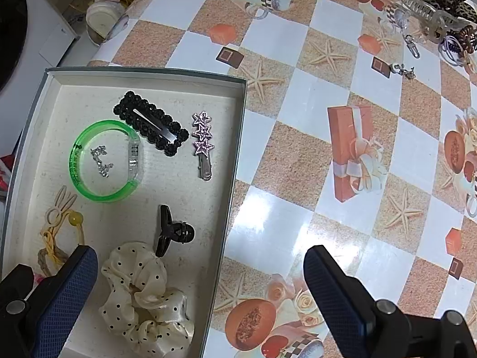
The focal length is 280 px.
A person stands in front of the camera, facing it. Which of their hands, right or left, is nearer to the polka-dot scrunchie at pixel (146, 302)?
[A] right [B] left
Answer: [A] right
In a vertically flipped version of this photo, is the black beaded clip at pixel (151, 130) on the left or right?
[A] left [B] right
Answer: [A] left
